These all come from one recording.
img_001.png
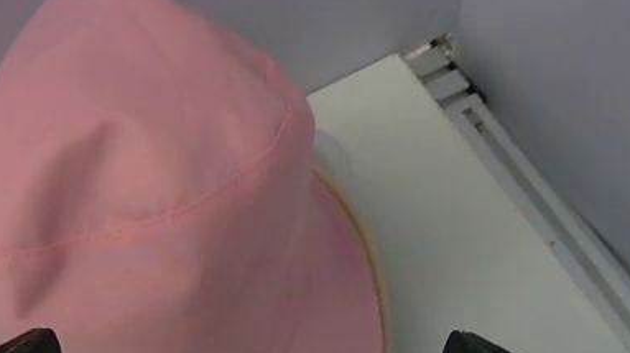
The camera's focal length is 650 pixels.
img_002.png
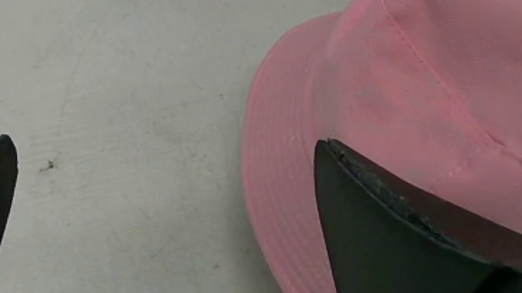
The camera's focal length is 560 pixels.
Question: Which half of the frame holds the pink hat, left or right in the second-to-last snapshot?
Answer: left

